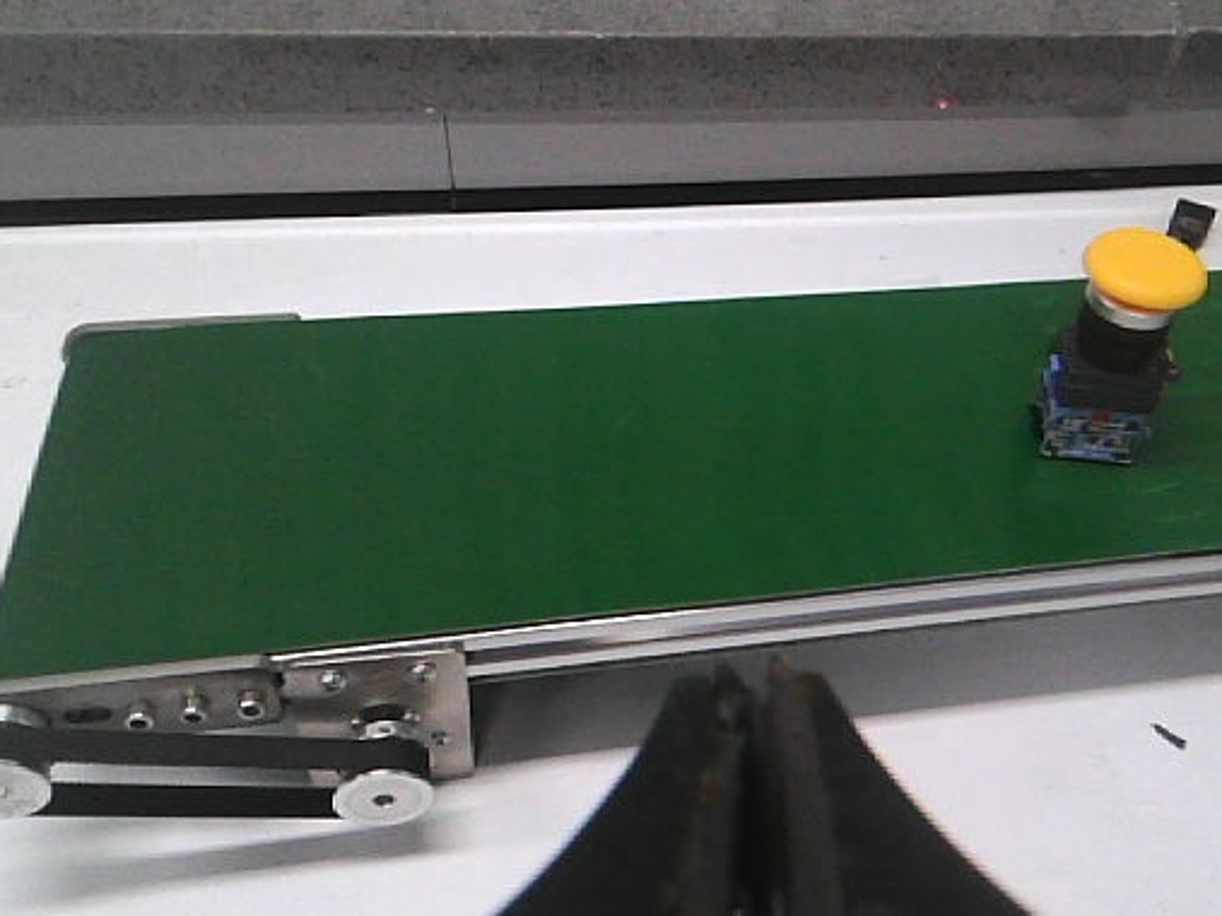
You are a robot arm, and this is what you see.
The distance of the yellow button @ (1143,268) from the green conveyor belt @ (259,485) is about 285 millimeters.
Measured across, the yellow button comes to 37 millimeters.
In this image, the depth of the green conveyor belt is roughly 373 millimeters.
